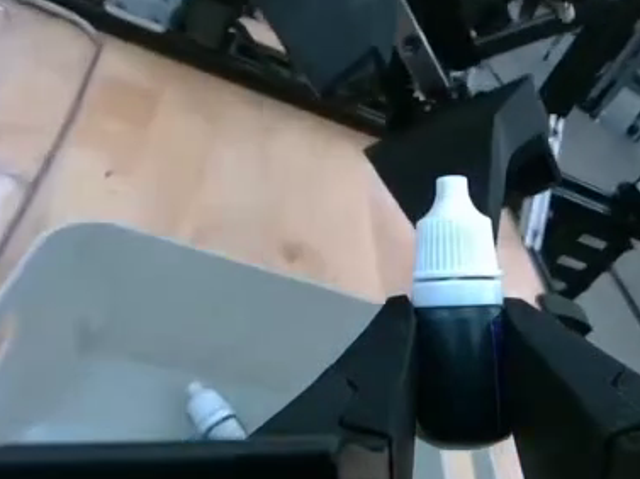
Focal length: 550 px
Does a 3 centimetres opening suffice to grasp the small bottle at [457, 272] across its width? Yes.
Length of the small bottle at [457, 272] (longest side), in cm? 5.0 centimetres.
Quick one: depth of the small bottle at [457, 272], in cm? 9.7 centimetres.
